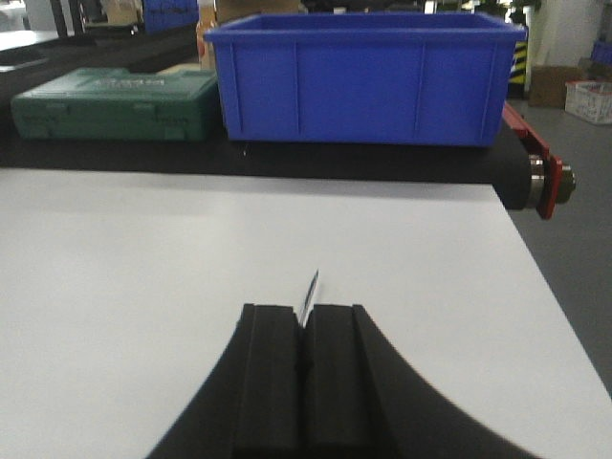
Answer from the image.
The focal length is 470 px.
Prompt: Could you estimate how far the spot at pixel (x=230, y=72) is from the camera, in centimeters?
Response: 76.5

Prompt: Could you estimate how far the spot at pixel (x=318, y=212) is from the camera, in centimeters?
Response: 66.3

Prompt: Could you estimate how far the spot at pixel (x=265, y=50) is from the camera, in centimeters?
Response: 73.5

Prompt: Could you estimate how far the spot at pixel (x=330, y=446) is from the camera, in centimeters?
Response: 7.5

